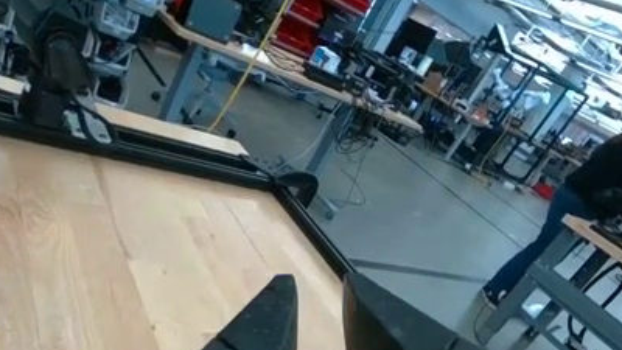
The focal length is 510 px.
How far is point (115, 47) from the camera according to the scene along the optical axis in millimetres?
2157

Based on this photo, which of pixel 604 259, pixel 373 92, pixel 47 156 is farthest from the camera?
pixel 373 92

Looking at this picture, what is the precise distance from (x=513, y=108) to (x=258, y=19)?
134.22 inches

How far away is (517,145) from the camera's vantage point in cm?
526.1

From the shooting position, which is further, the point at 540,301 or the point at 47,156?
the point at 540,301

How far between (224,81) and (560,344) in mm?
2773

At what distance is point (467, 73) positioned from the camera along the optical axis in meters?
5.27

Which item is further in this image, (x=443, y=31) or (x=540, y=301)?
(x=443, y=31)

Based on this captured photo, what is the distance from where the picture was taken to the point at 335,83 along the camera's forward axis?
286.4 cm

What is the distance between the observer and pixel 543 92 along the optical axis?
17.031 ft

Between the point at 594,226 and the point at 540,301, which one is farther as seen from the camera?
the point at 540,301

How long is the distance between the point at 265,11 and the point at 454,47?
3.01 m

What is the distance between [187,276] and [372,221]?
302.6 centimetres

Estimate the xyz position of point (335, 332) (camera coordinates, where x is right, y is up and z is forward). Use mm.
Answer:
(26, -175, 555)

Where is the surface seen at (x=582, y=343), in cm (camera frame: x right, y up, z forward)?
(145.4, -90.9, 277.6)

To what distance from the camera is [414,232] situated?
3.71m

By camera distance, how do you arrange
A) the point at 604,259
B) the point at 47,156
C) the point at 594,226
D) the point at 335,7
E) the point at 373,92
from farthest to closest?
the point at 335,7 → the point at 373,92 → the point at 604,259 → the point at 594,226 → the point at 47,156

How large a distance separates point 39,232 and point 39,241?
0.053ft

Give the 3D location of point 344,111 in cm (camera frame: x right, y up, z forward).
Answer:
(19.7, 39.3, 320.7)

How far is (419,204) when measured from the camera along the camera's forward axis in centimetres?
437.9

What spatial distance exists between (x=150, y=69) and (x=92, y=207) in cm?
328.3

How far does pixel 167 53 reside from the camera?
12.353ft

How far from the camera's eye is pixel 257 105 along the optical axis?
177.49 inches
